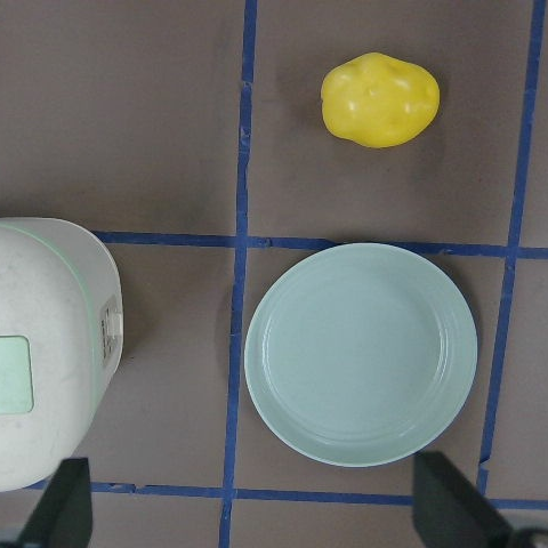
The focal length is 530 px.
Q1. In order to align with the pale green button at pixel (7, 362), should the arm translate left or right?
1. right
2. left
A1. 2

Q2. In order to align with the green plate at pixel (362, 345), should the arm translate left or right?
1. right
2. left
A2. 1

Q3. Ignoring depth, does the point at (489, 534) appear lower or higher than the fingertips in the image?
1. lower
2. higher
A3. 1

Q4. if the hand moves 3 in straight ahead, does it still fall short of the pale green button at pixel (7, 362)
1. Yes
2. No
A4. 1

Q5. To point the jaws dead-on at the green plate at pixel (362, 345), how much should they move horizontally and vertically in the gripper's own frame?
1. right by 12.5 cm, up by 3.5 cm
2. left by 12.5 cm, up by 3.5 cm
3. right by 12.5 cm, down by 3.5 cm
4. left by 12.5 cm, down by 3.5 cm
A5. 3

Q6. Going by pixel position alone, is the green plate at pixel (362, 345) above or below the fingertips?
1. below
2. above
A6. 2

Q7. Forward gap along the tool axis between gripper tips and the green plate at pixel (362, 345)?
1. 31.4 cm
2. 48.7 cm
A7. 1

